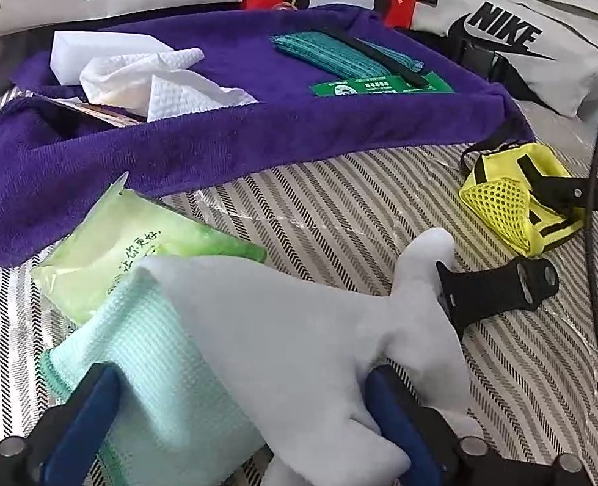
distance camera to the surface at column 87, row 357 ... 9.4 cm
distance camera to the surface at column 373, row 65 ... 28.4 cm
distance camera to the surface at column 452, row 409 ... 11.2 cm
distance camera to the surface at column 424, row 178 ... 21.8 cm
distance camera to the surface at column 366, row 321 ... 11.0 cm
